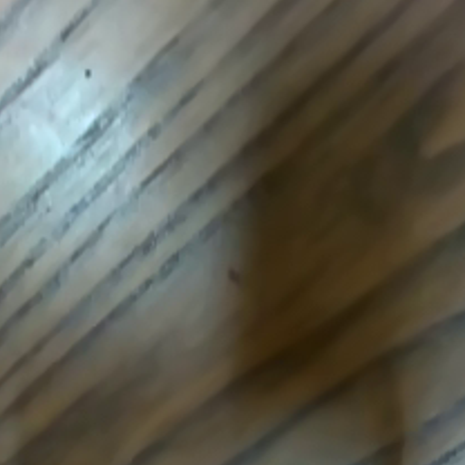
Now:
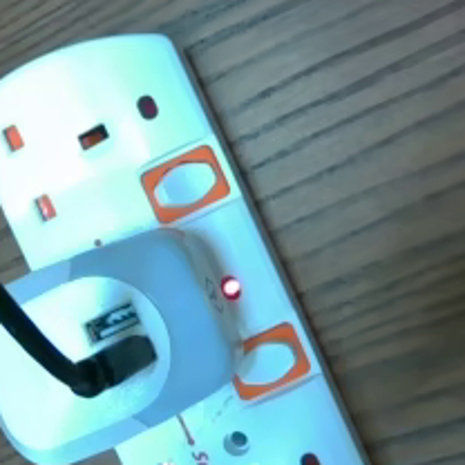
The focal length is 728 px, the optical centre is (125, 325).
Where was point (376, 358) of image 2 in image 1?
[27, 436]
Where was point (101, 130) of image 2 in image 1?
out of view
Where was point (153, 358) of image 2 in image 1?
out of view
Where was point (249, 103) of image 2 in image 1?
out of view
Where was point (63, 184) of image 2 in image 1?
out of view
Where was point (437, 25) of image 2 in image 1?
out of view
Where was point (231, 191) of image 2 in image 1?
out of view
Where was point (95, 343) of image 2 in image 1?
out of view
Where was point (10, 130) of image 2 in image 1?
out of view
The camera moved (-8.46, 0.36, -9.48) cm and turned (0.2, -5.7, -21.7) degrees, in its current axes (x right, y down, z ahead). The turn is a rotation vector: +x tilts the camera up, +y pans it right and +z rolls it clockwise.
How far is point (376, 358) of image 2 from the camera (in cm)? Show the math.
Same point in image 1: (27, 436)
Lens distortion: small
Without the rotation = (27, 436) rotated by (-0.2, 5.7, 21.7) degrees = (64, 407)
Parallax in x = 64 - 376 = -312 px
Pixels from centre = 64 - 125 = -61 px
Depth = (focal length * move right - pixels from centre * move ahead) / parallax = (728 * (-8.46) - (-61) * (-9.48)) / (-312) = (-6158.88 - 578.28) / (-312) = -6737.16 / (-312) = 21.6 cm
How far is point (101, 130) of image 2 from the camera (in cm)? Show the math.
Same point in image 1: out of view, so can't triangulate
Estimated depth: about 20.1 cm
